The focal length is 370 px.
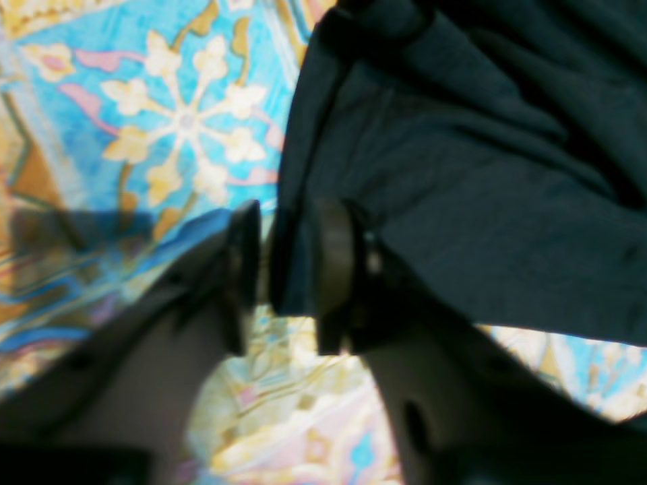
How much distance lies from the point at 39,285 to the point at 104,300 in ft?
0.071

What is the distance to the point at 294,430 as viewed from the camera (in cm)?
15.6

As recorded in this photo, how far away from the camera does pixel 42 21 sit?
0.384ft

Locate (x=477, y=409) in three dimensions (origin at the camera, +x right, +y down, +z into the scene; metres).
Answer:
(0.023, 0.025, 0.057)

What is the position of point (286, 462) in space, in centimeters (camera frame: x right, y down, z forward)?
(-1.6, 9.5, 15.6)

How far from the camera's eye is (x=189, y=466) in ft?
0.466

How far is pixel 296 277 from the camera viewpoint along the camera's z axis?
0.443 feet

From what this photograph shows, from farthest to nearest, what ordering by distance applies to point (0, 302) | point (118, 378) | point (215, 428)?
point (215, 428) → point (0, 302) → point (118, 378)

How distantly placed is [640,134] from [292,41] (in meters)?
0.172

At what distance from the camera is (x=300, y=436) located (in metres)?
0.157

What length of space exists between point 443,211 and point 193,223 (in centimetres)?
10.0

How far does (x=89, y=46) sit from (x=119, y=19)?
0.046 feet

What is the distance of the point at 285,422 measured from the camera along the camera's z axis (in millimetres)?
155

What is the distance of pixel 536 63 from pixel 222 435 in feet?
0.677

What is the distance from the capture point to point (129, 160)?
128mm

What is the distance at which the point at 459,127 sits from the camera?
16.1 centimetres

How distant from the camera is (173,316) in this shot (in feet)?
0.239

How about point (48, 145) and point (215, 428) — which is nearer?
point (48, 145)

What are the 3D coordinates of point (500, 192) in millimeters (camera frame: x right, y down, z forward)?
(75, -21, 162)

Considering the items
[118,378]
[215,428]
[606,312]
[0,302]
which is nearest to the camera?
[118,378]

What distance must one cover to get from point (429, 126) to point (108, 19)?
0.420 ft

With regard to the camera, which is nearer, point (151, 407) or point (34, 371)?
point (151, 407)
